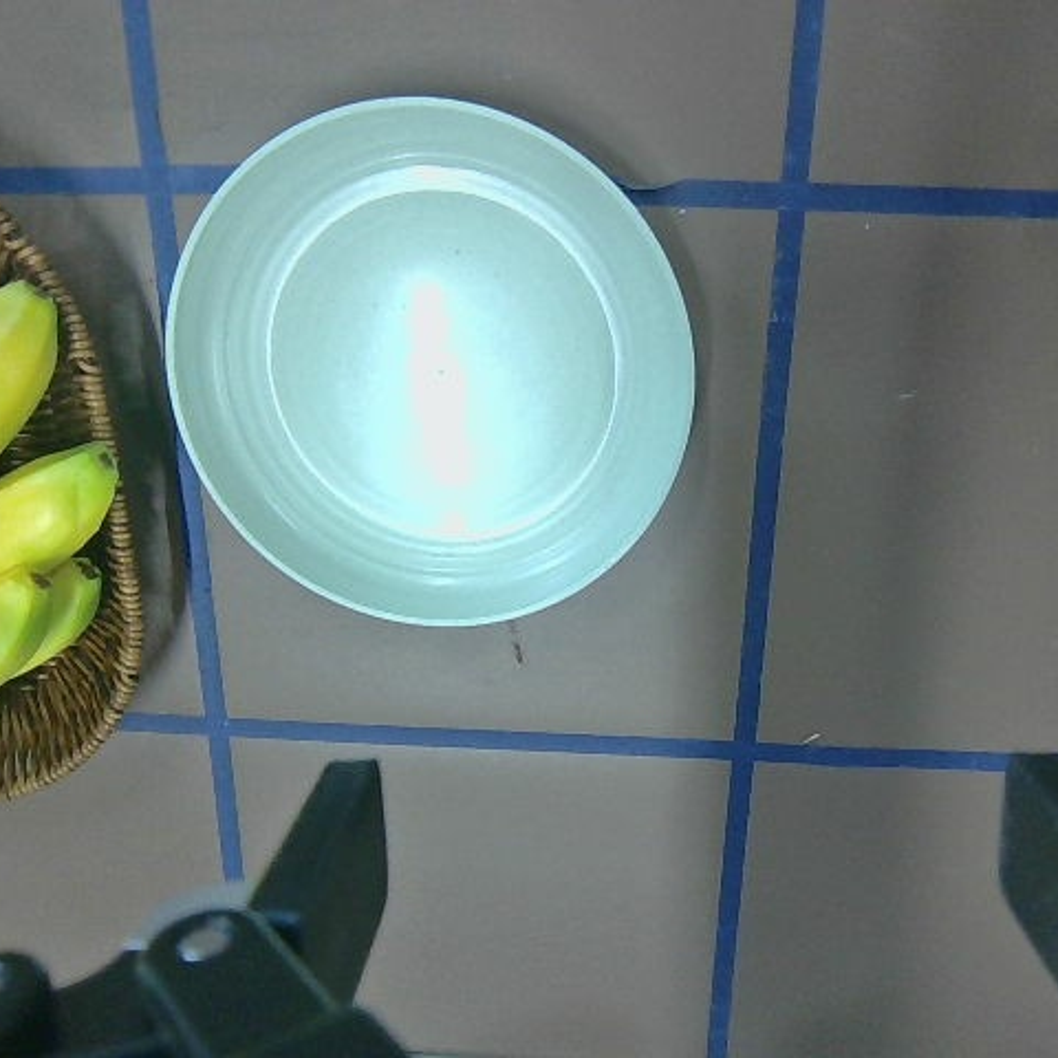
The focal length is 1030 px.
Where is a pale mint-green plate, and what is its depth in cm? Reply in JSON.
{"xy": [430, 340], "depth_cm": 39.6}
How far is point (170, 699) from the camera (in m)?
0.463
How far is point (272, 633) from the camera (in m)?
0.449
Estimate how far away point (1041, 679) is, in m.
0.443
